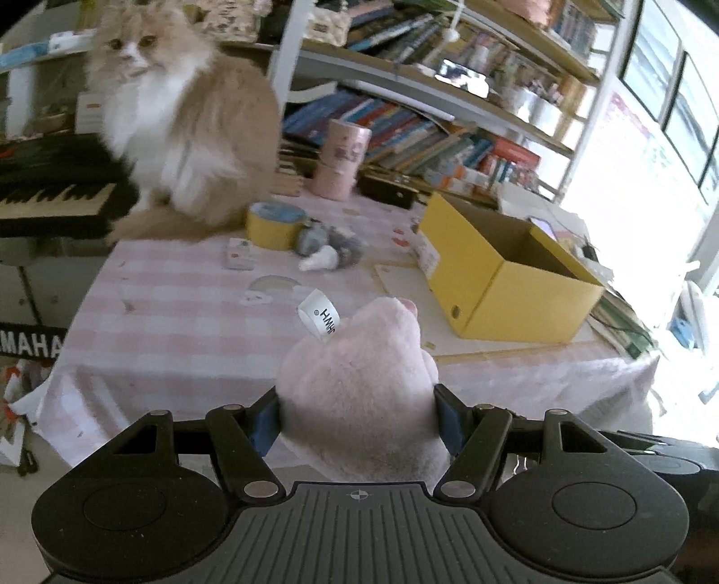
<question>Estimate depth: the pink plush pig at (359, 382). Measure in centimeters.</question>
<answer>approx. 11.3 cm</answer>
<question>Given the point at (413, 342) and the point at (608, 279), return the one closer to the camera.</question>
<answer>the point at (413, 342)</answer>
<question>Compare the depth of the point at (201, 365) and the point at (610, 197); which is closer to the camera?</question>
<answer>the point at (201, 365)</answer>
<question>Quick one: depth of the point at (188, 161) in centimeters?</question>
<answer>approx. 36.1 cm</answer>
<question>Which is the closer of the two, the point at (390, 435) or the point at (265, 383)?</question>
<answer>the point at (390, 435)</answer>
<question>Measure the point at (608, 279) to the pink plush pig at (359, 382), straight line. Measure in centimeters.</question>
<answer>approx. 94.0 cm</answer>
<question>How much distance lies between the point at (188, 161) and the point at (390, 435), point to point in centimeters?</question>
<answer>approx. 41.5 cm</answer>
